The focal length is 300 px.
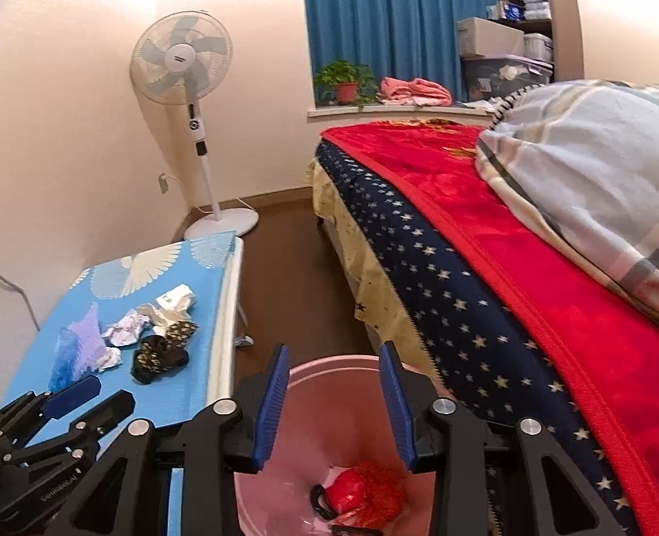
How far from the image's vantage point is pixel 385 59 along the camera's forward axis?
1.769 m

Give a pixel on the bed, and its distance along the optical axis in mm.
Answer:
(551,325), 172 mm

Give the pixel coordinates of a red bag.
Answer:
(348, 489)

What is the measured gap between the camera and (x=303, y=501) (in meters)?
0.363

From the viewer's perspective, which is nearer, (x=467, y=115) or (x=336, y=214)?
(x=336, y=214)

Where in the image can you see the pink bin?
(334,518)

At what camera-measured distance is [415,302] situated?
1.080ft

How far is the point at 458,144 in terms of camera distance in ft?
2.268

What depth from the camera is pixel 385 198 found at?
1.415 feet

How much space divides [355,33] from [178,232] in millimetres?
1818

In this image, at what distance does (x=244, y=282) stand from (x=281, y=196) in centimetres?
69.5

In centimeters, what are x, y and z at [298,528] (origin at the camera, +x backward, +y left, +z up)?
(-30.7, 4.8, -37.7)

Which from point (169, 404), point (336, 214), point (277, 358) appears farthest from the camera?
point (336, 214)

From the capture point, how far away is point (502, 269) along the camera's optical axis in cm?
23.3

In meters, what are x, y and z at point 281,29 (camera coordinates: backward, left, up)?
(-1.125, 0.243, 1.202)

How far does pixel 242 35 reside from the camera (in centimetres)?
109.8

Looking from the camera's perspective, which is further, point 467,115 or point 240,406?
point 467,115

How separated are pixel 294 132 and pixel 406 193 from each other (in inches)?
49.64

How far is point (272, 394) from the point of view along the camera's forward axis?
0.287 ft

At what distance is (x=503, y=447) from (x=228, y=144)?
1.620 m
